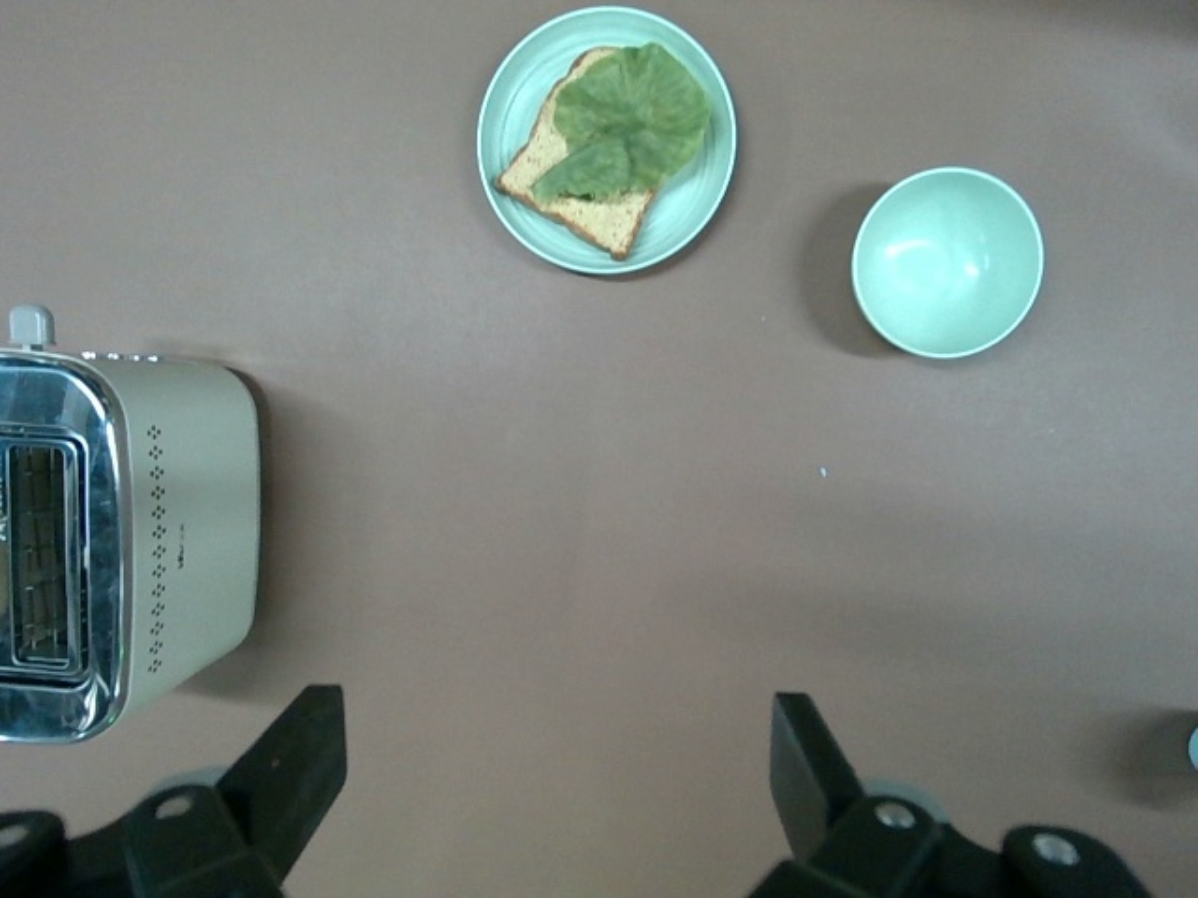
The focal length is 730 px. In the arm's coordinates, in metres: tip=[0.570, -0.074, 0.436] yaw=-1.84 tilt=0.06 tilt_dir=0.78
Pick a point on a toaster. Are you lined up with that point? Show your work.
Toaster: pixel (120, 543)
Where the gripper would land: (623, 502)
Gap right in the image ≈ -0.306 m
Gap up in the image ≈ -0.001 m
Image right, in the arm's axes = (cos(yaw), sin(yaw)) = (cos(-1.84), sin(-1.84)) = (-0.266, -0.964)
Image up, in the arm's axes = (-sin(yaw), cos(yaw)) = (0.964, -0.266)
Move = gap right · image right + gap up · image up = -0.306 · (-0.266, -0.964) + (-0.001) · (0.964, -0.266) = (0.080, 0.295) m
Target = tip + move = (0.570, -0.074) + (0.080, 0.295) = (0.650, 0.221) m
Distance to move = √(0.080² + 0.295²) = 0.306 m
Lined up (within 0.02 m)? 0.306 ≥ 0.02, so no
